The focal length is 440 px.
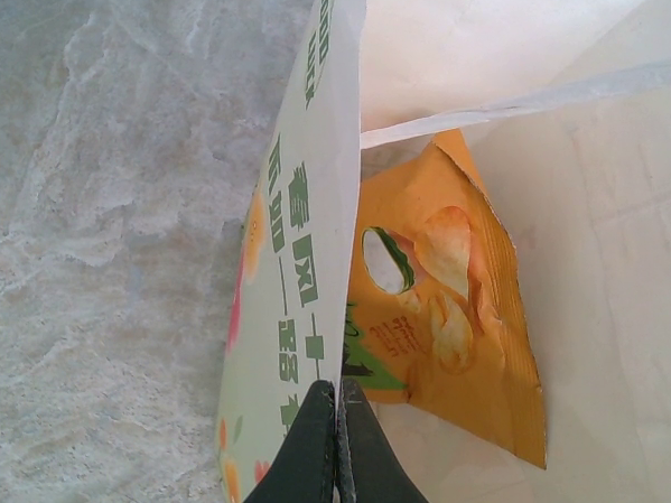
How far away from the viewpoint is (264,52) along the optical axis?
41.4 cm

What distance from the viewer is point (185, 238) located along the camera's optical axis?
33.5 cm

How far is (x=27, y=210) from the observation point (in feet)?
0.992

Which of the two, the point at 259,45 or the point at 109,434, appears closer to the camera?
the point at 109,434

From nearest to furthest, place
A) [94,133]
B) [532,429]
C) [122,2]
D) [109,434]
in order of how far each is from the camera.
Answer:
[532,429] < [109,434] < [94,133] < [122,2]

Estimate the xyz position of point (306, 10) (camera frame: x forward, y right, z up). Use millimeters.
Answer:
(447, -30, 247)

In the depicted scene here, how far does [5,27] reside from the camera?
336 millimetres

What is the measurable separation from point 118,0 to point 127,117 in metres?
0.117

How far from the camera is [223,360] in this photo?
317mm

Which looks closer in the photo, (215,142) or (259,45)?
(215,142)

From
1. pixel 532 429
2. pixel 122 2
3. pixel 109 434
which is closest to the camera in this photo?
pixel 532 429

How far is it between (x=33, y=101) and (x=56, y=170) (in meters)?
0.060

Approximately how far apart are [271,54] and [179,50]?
84mm

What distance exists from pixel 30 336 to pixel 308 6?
392mm

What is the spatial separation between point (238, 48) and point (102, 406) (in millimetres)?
320

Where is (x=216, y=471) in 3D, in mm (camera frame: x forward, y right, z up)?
(294, -81, -149)

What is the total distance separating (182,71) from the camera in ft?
1.236

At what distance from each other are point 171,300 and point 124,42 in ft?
0.747

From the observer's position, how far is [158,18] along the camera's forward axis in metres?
0.385

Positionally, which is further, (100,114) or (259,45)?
(259,45)

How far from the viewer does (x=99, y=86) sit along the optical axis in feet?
1.140

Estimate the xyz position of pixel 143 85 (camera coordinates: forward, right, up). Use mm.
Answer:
(361, -160, 138)

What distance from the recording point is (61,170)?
0.318 m
